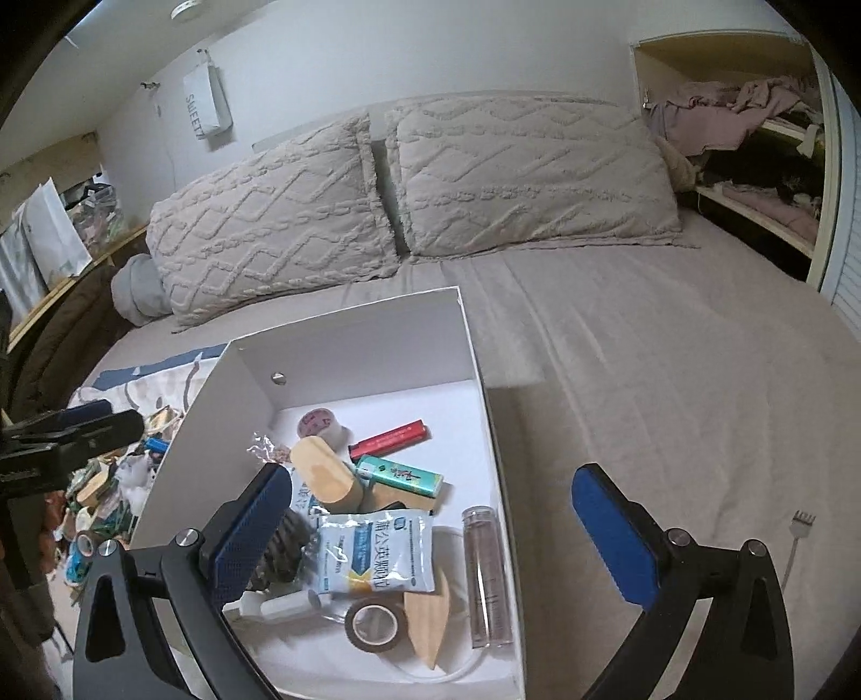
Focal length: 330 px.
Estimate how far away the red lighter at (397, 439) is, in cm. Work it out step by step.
Actual span: about 8.0 cm
Opposite edges: (349, 457), (428, 428)
Span in the image = sqrt((428 - 349)^2 + (457 - 428)^2) = 84 px
Depth = focal length * actual span / span in the image = 330 * 8.0 / 84 = 31.4 cm
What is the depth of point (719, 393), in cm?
27.8
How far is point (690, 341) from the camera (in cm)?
35.0
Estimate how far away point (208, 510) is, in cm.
23.1
